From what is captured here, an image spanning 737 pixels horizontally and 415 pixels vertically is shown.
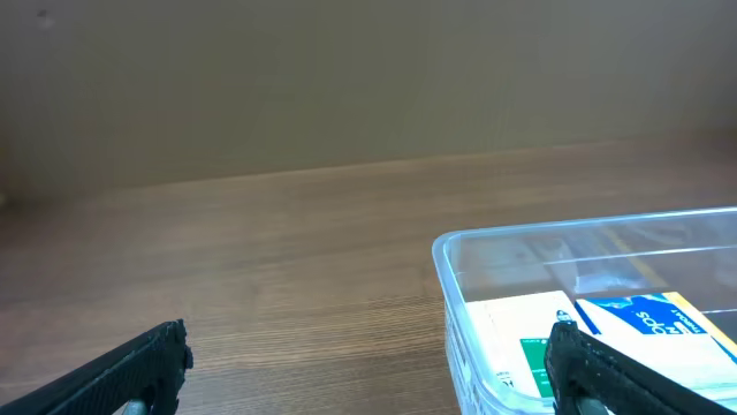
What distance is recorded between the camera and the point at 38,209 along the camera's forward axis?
56.1cm

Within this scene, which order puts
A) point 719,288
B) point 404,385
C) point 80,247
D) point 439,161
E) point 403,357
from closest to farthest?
point 404,385 → point 403,357 → point 719,288 → point 80,247 → point 439,161

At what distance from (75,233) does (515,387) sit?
55.8 centimetres

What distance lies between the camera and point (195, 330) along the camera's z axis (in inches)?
13.04

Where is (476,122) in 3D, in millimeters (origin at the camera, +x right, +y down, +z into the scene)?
(170, -138, 601)

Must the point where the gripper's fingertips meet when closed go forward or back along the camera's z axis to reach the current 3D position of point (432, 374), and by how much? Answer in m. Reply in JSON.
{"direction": "forward", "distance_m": 0.184}

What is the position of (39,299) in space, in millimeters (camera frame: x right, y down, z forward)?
(-340, 93, 380)

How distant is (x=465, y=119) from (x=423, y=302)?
356 mm

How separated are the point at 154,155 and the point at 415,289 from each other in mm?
467

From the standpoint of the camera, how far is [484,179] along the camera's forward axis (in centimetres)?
55.4

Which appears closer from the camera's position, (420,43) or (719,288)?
(719,288)

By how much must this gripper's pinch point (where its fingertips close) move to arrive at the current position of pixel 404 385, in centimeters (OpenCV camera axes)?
(2.6, 9.6, 17.8)

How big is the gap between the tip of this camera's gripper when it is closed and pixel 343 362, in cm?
21.7

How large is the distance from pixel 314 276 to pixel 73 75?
45.6cm

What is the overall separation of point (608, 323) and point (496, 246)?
0.327 ft

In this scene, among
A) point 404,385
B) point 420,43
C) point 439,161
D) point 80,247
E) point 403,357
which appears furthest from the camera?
point 439,161

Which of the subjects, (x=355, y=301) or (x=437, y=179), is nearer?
(x=355, y=301)

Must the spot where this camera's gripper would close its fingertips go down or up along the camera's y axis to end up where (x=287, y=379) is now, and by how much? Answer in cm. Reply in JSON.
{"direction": "down", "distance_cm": 9.6}

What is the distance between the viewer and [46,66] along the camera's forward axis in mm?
506

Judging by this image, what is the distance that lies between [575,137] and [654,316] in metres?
0.430

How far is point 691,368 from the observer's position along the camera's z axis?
0.759 ft

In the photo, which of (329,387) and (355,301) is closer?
(329,387)

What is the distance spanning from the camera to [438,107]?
0.583 meters

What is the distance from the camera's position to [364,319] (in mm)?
330

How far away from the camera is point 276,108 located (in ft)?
1.844

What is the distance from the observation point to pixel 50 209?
0.558 m

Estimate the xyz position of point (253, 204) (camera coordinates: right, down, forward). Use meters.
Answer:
(-0.165, -0.006, 0.530)
